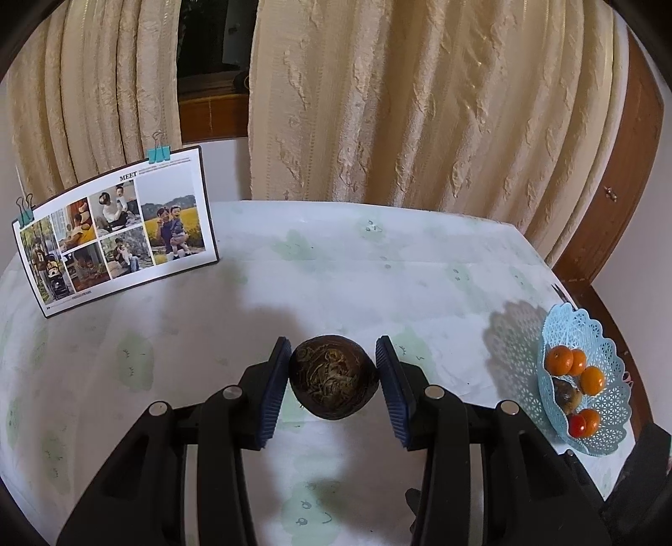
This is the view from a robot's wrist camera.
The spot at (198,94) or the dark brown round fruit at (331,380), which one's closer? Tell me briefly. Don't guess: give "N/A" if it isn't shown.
the dark brown round fruit at (331,380)

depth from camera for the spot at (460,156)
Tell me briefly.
Depth: 21.5 inches.

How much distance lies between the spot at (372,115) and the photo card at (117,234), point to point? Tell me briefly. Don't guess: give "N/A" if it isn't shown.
Close to 23.8 inches.

